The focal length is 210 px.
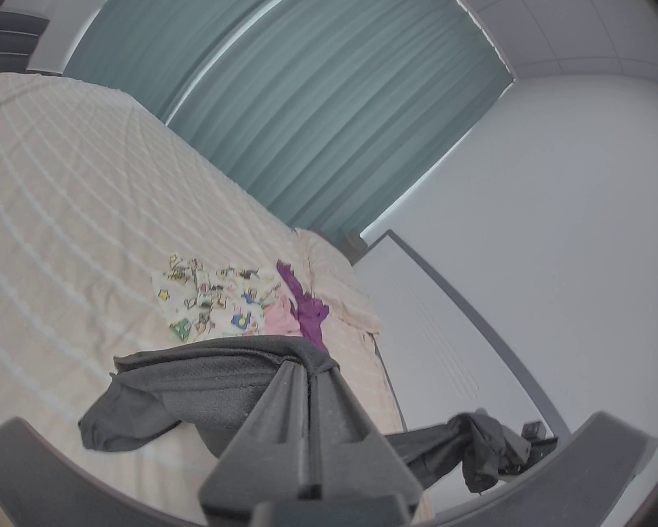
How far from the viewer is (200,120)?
3.820 ft

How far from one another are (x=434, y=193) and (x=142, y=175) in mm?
1615

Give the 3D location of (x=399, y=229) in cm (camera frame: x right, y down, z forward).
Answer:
(49.2, -23.3, 141.9)

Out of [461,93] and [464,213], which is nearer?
[464,213]

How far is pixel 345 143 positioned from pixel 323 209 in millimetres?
536

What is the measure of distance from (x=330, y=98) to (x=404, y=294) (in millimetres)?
1384

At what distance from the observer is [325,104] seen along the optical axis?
1264 mm

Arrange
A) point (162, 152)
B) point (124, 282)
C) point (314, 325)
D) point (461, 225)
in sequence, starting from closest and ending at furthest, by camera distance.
point (124, 282) < point (314, 325) < point (162, 152) < point (461, 225)

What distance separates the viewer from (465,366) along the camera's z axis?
2.007 feet

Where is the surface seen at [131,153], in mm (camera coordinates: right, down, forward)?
(-693, -385, 491)

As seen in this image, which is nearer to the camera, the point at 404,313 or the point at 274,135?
the point at 404,313

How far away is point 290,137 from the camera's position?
1.35 meters

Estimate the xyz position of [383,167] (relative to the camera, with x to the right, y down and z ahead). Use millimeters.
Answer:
(439, -755, 1552)

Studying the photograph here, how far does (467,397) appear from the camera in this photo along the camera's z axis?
0.54 m

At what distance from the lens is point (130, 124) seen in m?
0.58

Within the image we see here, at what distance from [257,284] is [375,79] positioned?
5.437 feet

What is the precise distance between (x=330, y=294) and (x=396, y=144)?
132.9 cm

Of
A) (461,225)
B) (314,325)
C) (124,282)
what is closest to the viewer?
(124,282)

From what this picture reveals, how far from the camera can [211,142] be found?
1.26 m

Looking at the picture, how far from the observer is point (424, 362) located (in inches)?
28.72

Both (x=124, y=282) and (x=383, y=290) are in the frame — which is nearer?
(x=124, y=282)

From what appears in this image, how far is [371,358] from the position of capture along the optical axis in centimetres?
85.9

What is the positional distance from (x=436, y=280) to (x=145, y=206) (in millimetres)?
1137
